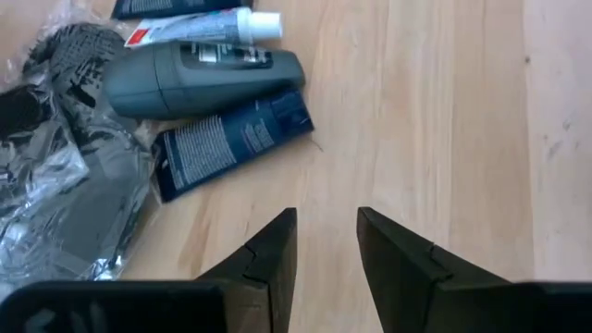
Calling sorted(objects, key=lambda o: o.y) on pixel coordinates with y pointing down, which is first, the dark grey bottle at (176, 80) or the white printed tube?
the white printed tube
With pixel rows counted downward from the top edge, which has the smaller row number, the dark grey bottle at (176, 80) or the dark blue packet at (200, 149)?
the dark grey bottle
